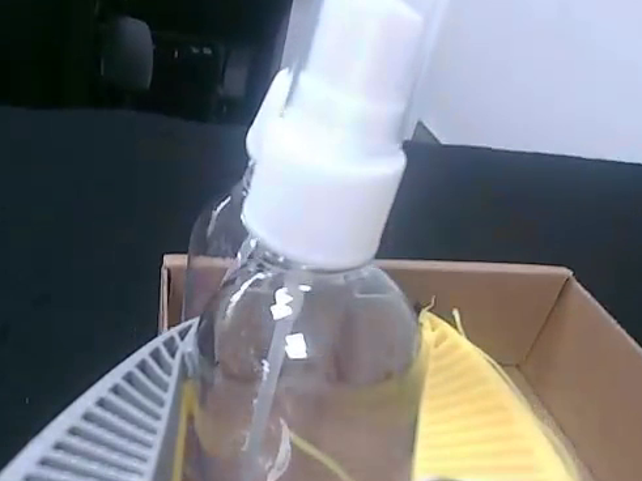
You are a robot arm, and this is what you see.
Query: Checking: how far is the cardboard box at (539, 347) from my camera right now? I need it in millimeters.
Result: ~245 mm
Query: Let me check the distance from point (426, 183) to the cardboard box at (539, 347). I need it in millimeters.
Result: ~177 mm
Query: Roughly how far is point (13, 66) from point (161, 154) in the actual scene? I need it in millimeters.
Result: ~384 mm
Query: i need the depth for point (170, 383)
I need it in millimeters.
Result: ~100 mm
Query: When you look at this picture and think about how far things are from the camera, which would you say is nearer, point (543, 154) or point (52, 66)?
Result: point (543, 154)
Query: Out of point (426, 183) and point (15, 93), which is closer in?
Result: point (426, 183)
